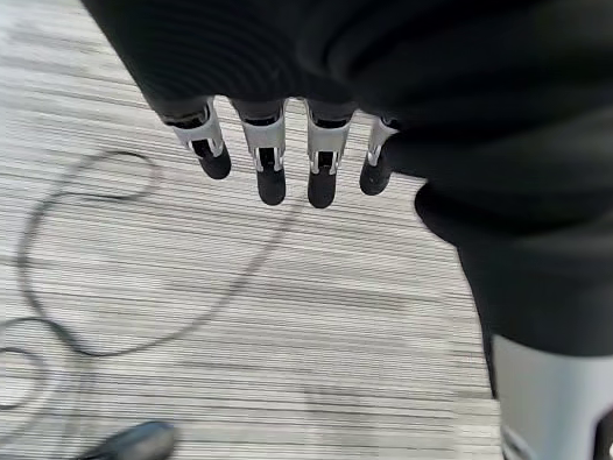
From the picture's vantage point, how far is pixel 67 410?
0.520 metres

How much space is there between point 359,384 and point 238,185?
0.403m

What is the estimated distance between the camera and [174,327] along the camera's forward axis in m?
0.571

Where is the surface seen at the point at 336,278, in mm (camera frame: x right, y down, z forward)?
(52, 87, 632)

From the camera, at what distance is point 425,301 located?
64.3 centimetres

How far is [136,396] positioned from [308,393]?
0.254 metres

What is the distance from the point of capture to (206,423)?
529mm

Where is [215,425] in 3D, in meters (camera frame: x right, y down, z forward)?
(-0.135, 0.290, 0.529)

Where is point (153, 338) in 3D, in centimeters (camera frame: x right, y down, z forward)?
(-23.7, 16.9, 56.2)

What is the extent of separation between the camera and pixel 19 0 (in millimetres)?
760

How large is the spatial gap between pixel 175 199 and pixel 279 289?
0.798ft

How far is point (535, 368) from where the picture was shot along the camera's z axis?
0.068 metres

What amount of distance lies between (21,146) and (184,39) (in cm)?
75.1

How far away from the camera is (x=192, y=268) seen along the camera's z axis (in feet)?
1.994

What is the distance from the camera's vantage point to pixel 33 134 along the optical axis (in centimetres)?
65.8

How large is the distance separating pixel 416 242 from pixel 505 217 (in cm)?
64.6

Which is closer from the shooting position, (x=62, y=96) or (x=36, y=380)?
(x=36, y=380)

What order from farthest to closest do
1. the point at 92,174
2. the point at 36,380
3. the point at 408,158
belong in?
1. the point at 92,174
2. the point at 36,380
3. the point at 408,158

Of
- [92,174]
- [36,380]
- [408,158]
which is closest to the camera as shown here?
[408,158]

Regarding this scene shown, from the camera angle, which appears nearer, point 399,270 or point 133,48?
point 133,48

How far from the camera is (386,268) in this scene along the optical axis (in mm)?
654

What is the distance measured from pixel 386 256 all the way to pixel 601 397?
1.982 ft
